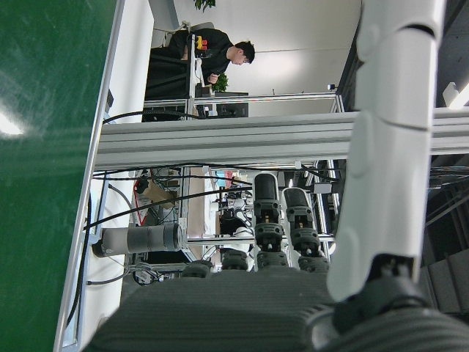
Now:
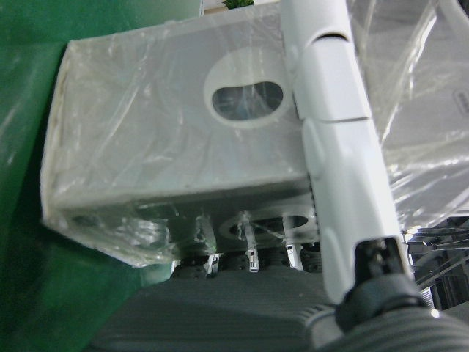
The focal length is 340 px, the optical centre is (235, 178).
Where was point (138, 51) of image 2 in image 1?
out of view
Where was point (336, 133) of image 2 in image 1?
moved
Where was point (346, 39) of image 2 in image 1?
moved
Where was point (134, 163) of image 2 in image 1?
out of view
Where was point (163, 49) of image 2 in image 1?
out of view
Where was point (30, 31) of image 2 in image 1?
out of view
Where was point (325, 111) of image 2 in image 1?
moved
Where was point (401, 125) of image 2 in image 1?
out of view
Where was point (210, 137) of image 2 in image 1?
out of view
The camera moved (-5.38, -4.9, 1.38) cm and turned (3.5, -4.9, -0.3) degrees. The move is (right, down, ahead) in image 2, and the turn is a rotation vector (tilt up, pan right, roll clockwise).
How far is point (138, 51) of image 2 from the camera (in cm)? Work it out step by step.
In image 1: out of view, so can't triangulate
Depth ~ 14.3 cm
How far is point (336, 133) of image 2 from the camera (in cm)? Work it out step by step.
In image 1: it moved, so can't triangulate
Depth ~ 8.0 cm
